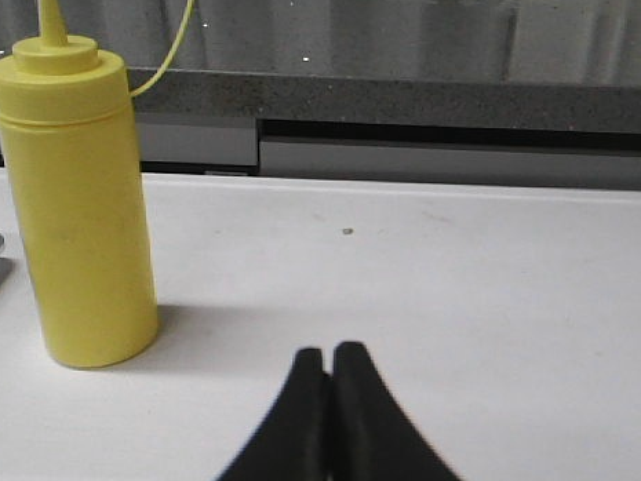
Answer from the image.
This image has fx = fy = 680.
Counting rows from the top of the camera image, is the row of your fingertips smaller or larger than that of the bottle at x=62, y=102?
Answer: larger
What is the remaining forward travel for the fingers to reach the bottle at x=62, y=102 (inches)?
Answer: 8.0 in
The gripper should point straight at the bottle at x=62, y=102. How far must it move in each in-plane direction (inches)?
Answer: 4.9 in to the left, then 0.4 in up
